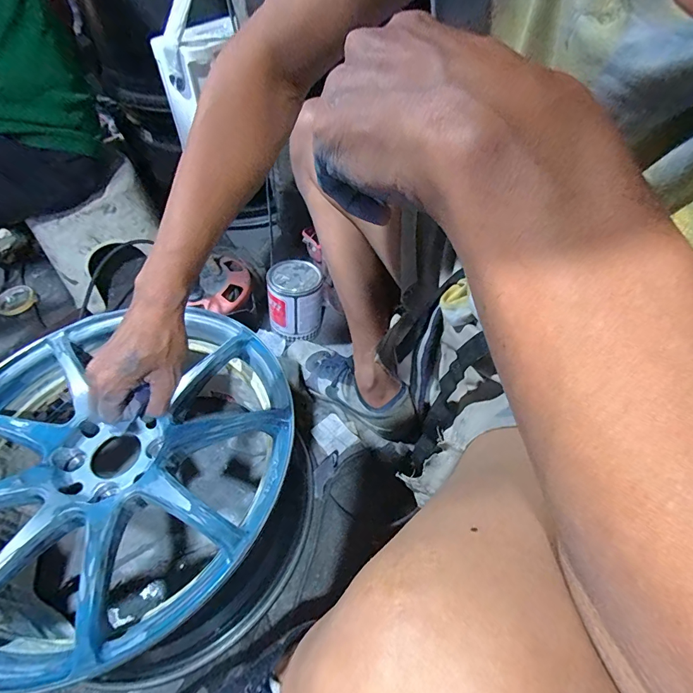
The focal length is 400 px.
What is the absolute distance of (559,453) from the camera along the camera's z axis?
0.320 feet

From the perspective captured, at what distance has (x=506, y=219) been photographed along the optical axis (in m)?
0.108

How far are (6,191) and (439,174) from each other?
748mm

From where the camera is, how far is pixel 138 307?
1.236 feet

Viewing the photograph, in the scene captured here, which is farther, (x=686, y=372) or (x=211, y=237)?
(x=211, y=237)

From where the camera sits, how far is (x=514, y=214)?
0.351ft

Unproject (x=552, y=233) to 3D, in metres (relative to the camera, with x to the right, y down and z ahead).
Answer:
(0.053, -0.029, 0.102)

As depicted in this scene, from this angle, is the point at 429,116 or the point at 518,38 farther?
the point at 518,38

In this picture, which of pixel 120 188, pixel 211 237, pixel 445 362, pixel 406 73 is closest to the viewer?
pixel 406 73

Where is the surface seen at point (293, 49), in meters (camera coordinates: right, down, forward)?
(-0.041, -0.230, 0.309)

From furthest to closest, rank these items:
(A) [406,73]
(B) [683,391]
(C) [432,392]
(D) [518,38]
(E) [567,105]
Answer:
(C) [432,392] > (D) [518,38] > (A) [406,73] > (E) [567,105] > (B) [683,391]

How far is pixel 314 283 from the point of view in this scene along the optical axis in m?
0.740

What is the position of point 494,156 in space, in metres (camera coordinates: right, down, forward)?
(0.040, -0.052, 0.108)

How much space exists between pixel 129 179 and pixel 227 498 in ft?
2.168

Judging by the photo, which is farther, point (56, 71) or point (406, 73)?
point (56, 71)

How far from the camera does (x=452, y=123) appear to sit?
0.117 metres

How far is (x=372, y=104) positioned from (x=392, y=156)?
0.087 feet

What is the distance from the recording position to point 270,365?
0.516 m

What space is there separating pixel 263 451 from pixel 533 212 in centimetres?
60.0

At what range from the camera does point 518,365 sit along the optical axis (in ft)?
0.354

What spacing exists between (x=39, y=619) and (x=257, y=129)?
605 millimetres

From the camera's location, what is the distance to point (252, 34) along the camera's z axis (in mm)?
324

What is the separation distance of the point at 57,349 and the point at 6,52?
1.370 feet
